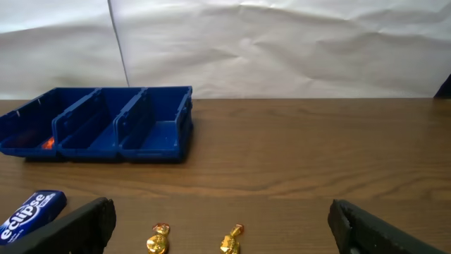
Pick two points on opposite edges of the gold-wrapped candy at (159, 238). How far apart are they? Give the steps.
Real size ≈ 2.0 cm
Opposite edges: (150, 237), (167, 239)
Size in pixels = sqrt((167 - 150)^2 + (239 - 237)^2) = 17 px
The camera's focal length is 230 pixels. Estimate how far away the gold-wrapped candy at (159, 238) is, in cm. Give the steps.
Distance = focal length * real size / size in pixels = 230 * 2.0 / 17 = 27.1 cm
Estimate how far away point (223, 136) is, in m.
0.459
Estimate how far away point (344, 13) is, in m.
0.493
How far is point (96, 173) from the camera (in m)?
0.371
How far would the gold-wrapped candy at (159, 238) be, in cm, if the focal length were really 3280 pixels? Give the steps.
Distance = focal length * real size / size in pixels = 3280 * 2.0 / 17 = 385.9 cm
